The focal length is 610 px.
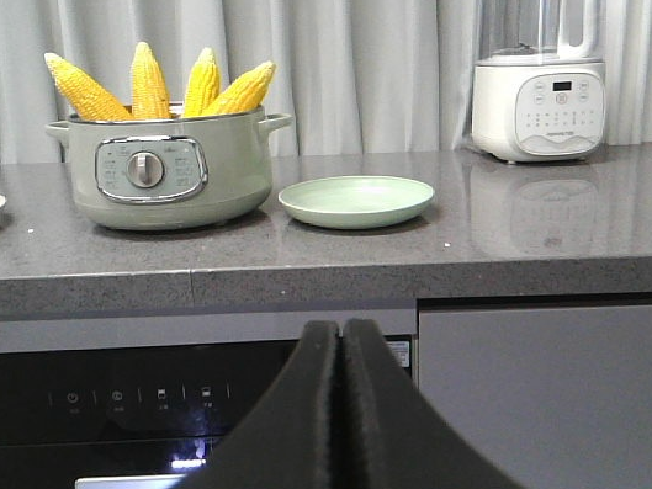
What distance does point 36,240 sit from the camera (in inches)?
28.66

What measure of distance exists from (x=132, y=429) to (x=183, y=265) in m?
0.206

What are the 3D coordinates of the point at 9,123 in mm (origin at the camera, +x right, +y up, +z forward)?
(-618, 237, 1209)

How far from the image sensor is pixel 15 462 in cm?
71.3

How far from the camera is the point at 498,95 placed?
39.71 inches

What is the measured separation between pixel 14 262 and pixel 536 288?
546 millimetres

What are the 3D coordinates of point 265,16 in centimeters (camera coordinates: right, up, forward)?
(-11.4, 43.6, 114.9)

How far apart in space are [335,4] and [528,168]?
1.525 ft

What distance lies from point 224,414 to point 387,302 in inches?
8.66

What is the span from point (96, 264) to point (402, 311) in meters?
0.322

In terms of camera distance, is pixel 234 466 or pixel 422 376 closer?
pixel 234 466

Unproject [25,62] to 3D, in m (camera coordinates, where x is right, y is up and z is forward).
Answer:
(-0.572, 0.349, 1.171)

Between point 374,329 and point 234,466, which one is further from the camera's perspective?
point 374,329

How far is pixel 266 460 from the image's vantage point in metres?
0.073

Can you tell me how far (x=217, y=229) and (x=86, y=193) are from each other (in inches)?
6.03

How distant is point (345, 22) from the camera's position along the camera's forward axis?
1122mm

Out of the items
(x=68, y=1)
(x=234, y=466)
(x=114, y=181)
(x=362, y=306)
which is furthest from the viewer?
(x=68, y=1)

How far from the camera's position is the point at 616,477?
69.3 cm

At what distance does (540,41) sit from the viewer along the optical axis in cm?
102.1

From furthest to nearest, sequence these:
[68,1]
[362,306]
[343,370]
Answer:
[68,1] > [362,306] > [343,370]

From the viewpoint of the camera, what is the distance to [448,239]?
67.4 cm

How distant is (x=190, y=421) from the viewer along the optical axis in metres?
0.685

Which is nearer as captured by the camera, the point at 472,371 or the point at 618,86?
the point at 472,371
